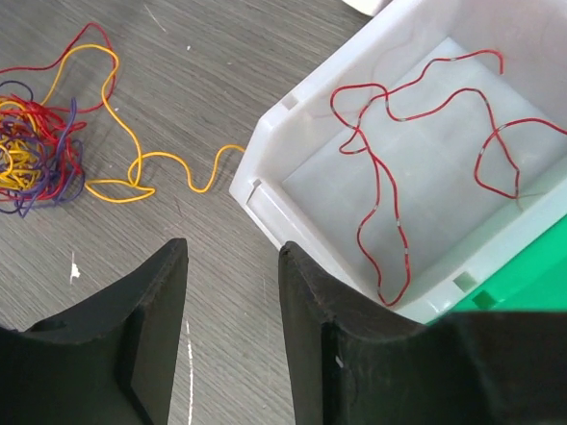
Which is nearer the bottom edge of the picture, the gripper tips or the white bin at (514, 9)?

the gripper tips

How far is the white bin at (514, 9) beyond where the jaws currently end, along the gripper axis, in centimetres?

12.1

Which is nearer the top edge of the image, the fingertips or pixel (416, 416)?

the fingertips

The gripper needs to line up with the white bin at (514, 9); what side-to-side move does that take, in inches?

5.5 to the right

